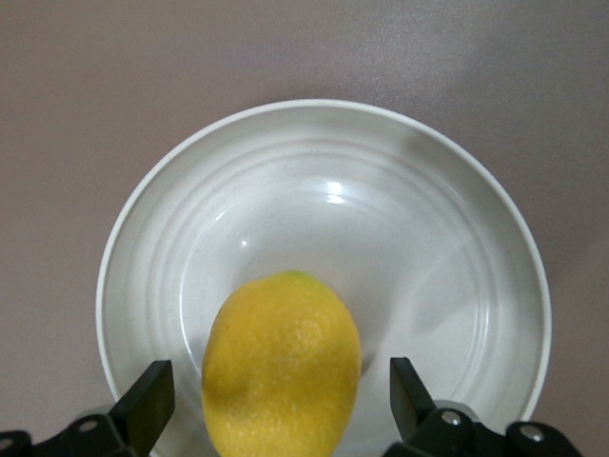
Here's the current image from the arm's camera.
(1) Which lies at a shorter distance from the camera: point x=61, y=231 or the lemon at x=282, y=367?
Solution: The lemon at x=282, y=367
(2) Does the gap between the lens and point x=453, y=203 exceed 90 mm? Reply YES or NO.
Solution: YES
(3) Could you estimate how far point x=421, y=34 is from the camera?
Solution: 168 mm
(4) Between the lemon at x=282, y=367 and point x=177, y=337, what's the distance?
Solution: 78 mm
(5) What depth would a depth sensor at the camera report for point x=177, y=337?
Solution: 183 mm
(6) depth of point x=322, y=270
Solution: 176 mm
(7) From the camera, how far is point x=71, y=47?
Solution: 182 mm
